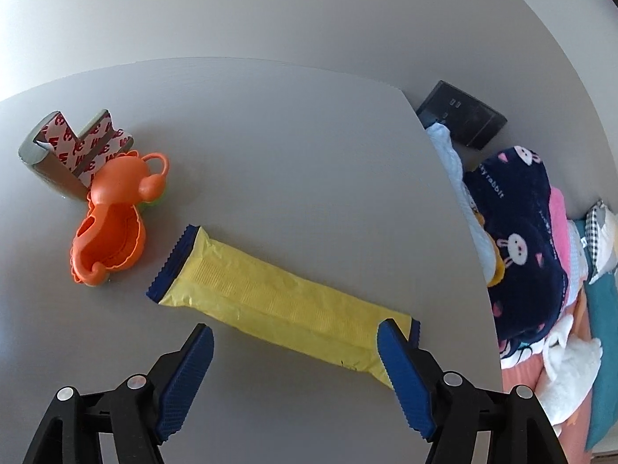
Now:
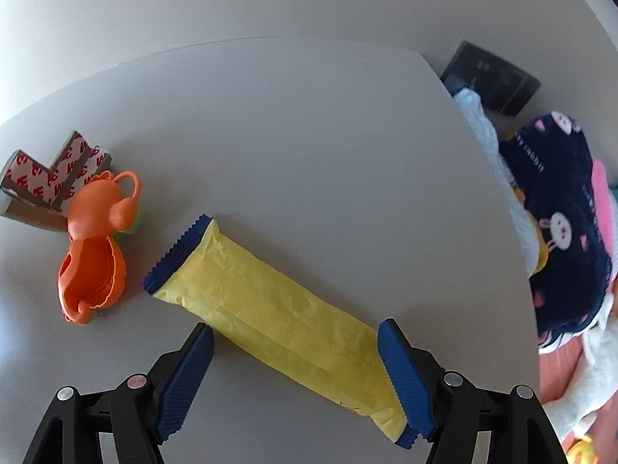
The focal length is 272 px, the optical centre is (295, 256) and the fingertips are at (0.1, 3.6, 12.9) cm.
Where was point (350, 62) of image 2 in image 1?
[341, 91]
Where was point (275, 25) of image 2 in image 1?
[279, 50]
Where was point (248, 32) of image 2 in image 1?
[253, 52]
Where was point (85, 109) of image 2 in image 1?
[102, 96]
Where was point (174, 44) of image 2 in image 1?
[188, 52]
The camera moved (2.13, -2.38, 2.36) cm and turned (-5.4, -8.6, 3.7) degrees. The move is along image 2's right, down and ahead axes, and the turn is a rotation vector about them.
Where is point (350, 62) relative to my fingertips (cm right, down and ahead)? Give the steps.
In image 1: (341, 91)
Lens distortion: too large to triangulate
Estimated depth ≈ 18.4 cm
Right of the camera ≈ 4.7 cm
Down from the camera ≈ -16.4 cm
From the fingertips = (right, down, depth) − fingertips = (4.7, -16.4, 18.4) − (0.1, 3.6, 12.9) = (4.6, -20.0, 5.5) cm
Would the fingertips close on that exact spot? no
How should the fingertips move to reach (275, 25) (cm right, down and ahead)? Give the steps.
In image 1: (279, 50)
Lens distortion: large, but it has little effect on this depth
Corrected for the turn = (279, 50) rotated by (5.4, 8.6, -3.7) degrees = (305, 7)
Shift in x = 305 − 275 = 30 px
Pixels from centre = 305 − 295 = 10 px
Depth = (focal length × move right − pixels from centre × move ahead) / shift = (272 × 2.13 − 10 × 2.36) / 30 = (579.36 − 23.6) / 30 = 555.76 / 30 = 18.5 cm
Right of the camera ≈ -1.8 cm
Down from the camera ≈ -21.5 cm
From the fingertips = (right, down, depth) − fingertips = (-1.8, -21.5, 18.5) − (0.1, 3.6, 12.9) = (-1.9, -25.1, 5.6) cm
Would the fingertips close on that exact spot? no
